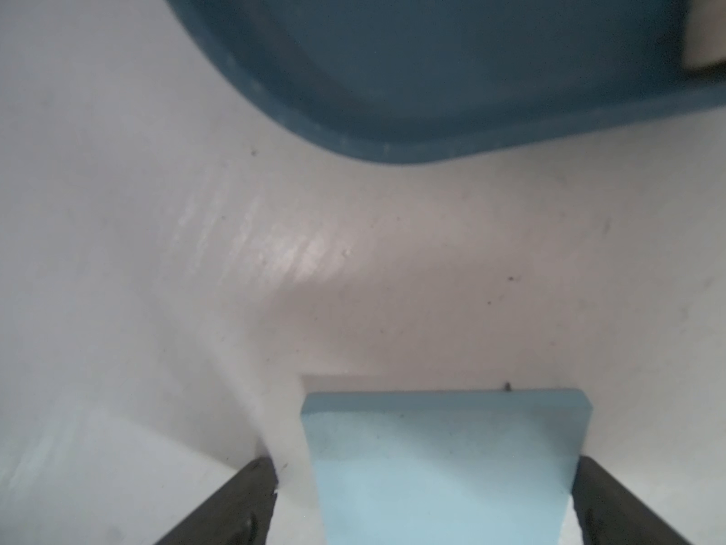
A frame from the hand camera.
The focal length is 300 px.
What depth would a depth sensor at the camera report for the blue sticky note at x=444, y=423? Use cm. Round it.
approximately 8 cm
please estimate depth for the surface at x=680, y=276
Use cm. Round it.
approximately 6 cm
Camera-to-surface at x=138, y=478 range? Use cm. Round it.
approximately 11 cm
nearer the camera? the surface at x=344, y=509 or the surface at x=156, y=233
the surface at x=156, y=233
Compute the norm of the vector from the surface at x=200, y=211 to the blue sticky note at x=444, y=423. Use cm. Round it.
approximately 8 cm
Say whether the surface at x=313, y=109 is located less than 10 cm from the camera that shot this.
yes
